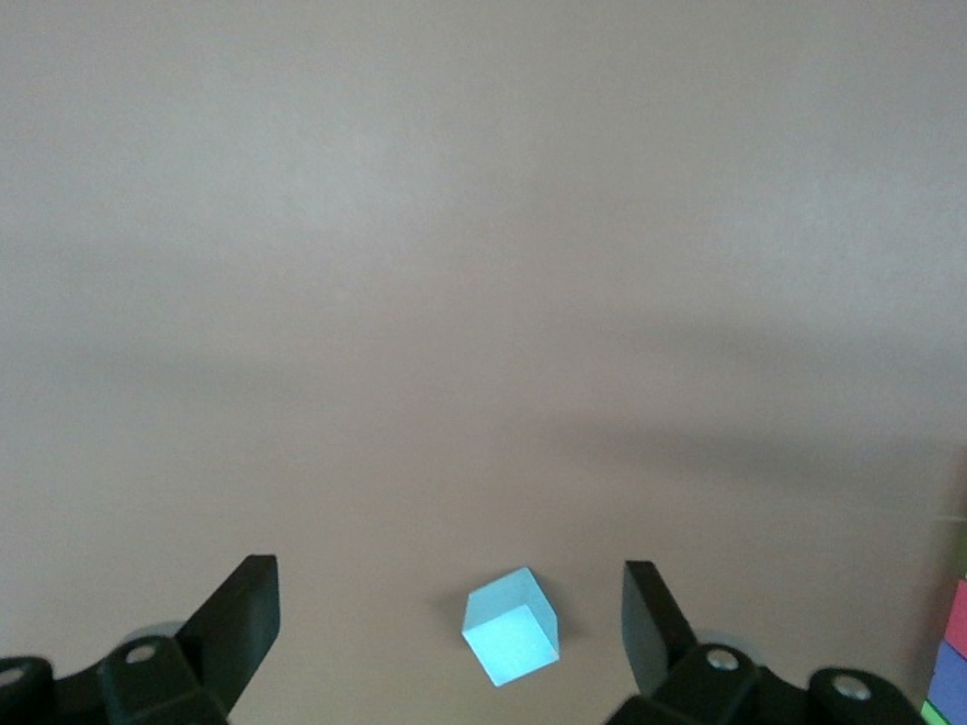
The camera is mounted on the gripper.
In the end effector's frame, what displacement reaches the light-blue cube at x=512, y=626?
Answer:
You'd move 1.2in right, 7.0in down and 11.9in forward.
